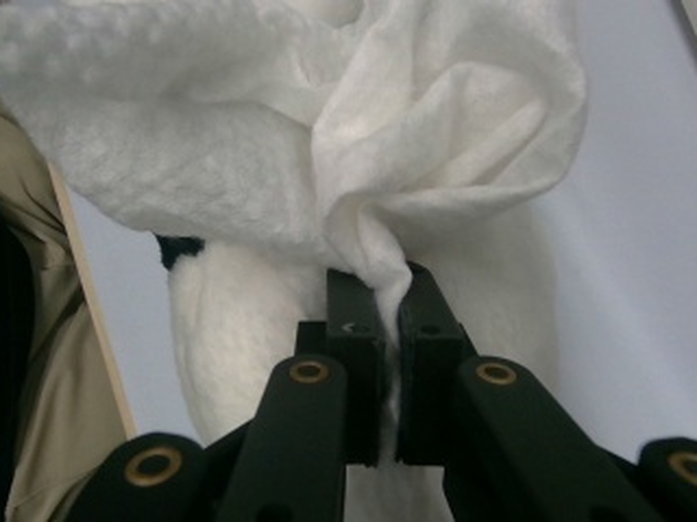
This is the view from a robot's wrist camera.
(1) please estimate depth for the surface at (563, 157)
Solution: approximately 8.9 cm
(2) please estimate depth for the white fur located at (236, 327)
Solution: approximately 11.0 cm
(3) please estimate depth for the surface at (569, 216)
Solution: approximately 22.8 cm
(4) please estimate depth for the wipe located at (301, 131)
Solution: approximately 9.8 cm
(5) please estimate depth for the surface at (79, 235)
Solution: approximately 23.9 cm
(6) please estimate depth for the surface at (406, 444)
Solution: approximately 8.1 cm
